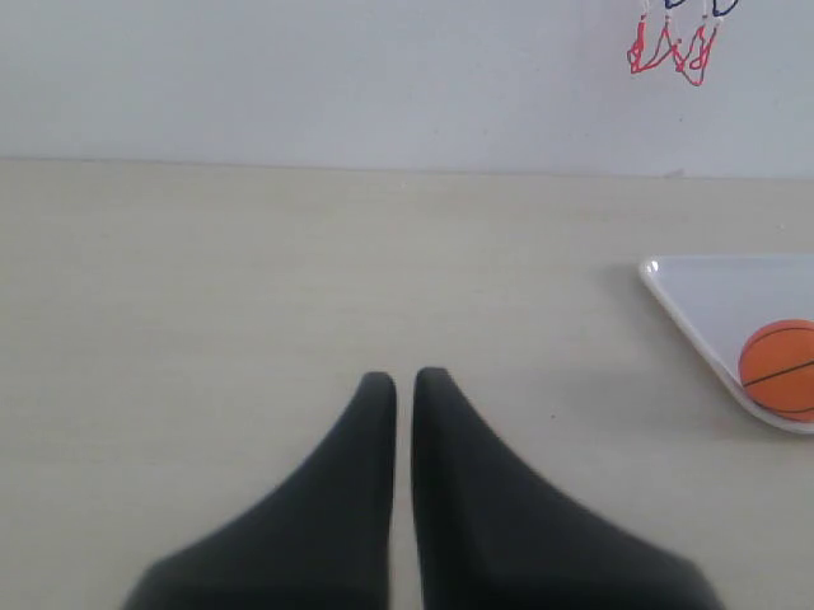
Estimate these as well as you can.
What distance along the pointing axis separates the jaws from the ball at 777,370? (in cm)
Looks like 23.7cm.

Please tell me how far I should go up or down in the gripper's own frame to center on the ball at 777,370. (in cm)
You'd move 11.5cm down.

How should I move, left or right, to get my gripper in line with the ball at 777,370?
The ball at 777,370? right.

